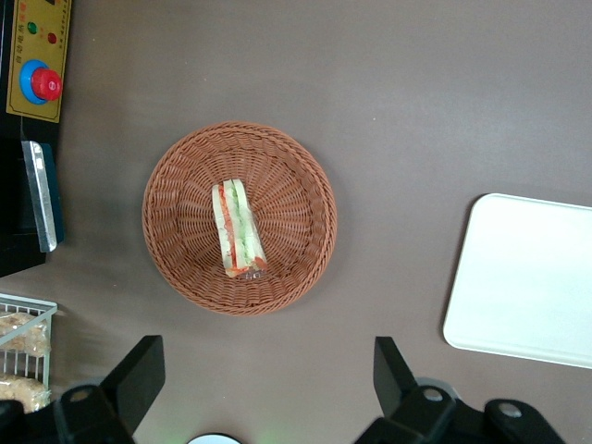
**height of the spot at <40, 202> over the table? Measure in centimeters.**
11.3 centimetres

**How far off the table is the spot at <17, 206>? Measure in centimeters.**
9.4 centimetres

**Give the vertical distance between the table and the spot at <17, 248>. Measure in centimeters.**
9.6 centimetres

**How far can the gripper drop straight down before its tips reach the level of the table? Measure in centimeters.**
42.4 centimetres

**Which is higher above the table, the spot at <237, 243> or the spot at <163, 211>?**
The spot at <237, 243>

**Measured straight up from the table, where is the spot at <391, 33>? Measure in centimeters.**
0.0 centimetres

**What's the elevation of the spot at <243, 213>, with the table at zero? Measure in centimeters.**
7.0 centimetres

